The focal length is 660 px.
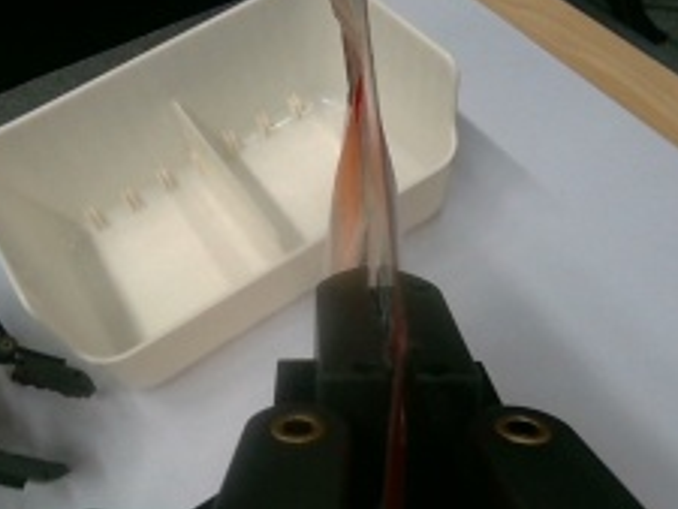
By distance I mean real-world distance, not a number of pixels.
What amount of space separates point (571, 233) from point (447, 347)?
12.28 inches

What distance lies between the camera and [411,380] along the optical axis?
8.0cm

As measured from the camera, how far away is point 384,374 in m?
0.08

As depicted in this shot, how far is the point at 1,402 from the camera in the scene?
1.151 feet

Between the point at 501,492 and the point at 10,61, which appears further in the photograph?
the point at 10,61

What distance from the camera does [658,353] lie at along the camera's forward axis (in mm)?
329

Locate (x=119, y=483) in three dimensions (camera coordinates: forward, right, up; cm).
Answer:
(31.8, -11.1, -11.5)

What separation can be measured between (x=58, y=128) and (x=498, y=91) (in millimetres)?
278

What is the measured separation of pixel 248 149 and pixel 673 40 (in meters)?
1.26

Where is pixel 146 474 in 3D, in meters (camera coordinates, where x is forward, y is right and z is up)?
(0.319, -0.097, -0.111)

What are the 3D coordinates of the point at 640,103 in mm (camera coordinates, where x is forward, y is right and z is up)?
(457, 202, 101)

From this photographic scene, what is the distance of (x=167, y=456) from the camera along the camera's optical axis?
324 mm

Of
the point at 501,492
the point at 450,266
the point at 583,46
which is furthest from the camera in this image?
the point at 583,46

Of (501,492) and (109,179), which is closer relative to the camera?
(501,492)

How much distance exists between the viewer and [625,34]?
1409 mm

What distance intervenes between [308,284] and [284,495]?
0.30 metres

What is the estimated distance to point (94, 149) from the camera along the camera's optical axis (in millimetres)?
380

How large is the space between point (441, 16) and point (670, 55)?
1.07 meters

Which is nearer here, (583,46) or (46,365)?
(46,365)

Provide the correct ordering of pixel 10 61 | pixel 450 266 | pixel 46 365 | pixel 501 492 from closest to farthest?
pixel 501 492, pixel 46 365, pixel 450 266, pixel 10 61

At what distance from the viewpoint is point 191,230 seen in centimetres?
40.5

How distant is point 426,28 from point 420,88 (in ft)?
0.46

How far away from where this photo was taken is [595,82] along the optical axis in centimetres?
47.3
